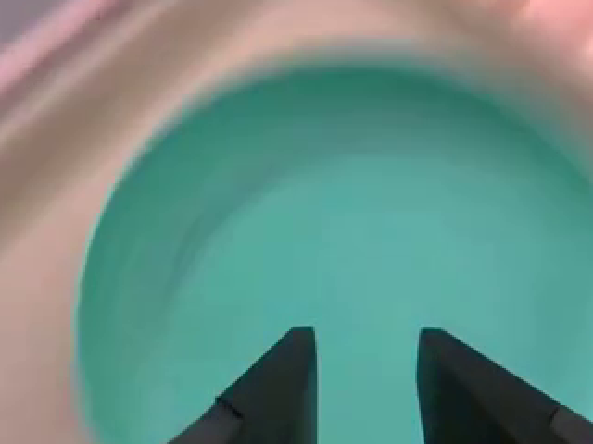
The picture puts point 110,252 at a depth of 25.4 centimetres.
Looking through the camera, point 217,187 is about 27.0 centimetres away.
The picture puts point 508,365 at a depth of 25.8 centimetres.
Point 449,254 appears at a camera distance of 27.4 centimetres.
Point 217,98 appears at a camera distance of 27.8 centimetres.
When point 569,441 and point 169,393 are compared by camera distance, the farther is point 169,393.
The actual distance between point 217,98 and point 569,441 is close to 23.9 centimetres.
